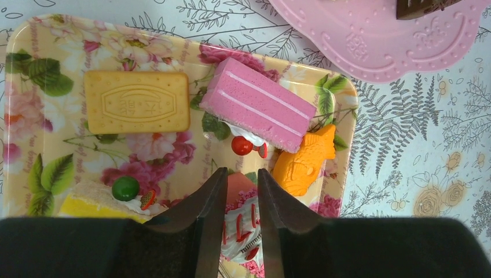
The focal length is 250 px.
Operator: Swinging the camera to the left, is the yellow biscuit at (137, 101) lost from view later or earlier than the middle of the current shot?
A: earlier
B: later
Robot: B
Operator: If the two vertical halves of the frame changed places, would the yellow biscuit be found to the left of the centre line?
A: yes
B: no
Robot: B
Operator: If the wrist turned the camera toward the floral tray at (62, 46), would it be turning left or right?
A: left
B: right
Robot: A
